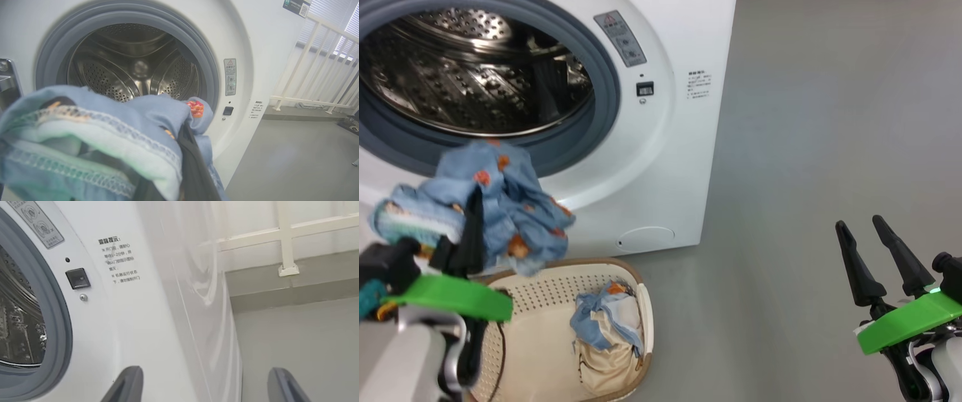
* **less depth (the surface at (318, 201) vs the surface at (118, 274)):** The surface at (118, 274).
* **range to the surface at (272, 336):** 988 mm.
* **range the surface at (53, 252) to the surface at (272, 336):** 781 mm.
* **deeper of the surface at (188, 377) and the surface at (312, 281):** The surface at (312, 281).
